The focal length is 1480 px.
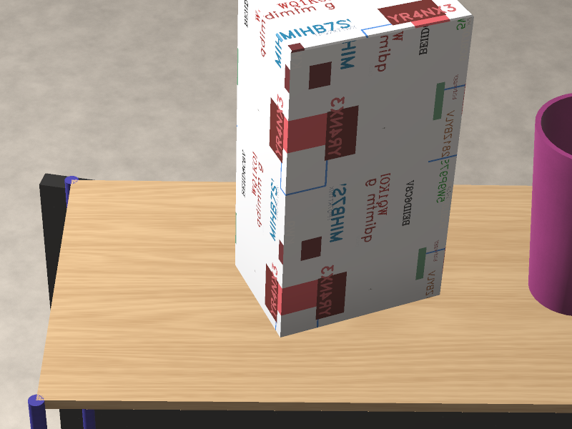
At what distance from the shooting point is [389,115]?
734 millimetres

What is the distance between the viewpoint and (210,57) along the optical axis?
3151 mm

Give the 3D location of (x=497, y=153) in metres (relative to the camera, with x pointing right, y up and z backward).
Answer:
(0.413, 0.120, -2.902)

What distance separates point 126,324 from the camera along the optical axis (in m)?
0.80

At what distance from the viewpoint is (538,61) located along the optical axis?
3.18 metres

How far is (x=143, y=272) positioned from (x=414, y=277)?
0.15 metres

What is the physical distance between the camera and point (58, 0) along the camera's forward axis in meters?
3.32

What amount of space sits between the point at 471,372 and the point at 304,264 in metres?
0.10

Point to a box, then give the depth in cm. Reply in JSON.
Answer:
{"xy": [346, 153], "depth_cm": 73.7}

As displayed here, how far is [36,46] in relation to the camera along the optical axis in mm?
3166

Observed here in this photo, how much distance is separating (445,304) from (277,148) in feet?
0.50

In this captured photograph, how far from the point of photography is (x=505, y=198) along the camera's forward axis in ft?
2.96

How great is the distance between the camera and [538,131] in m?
0.77

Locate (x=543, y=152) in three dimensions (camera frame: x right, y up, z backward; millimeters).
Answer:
(133, 32, -764)

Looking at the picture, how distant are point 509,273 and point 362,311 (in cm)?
9.4

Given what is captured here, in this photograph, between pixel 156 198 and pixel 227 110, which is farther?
pixel 227 110

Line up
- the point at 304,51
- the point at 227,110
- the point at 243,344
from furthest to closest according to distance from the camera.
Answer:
1. the point at 227,110
2. the point at 243,344
3. the point at 304,51

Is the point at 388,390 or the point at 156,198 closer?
the point at 388,390
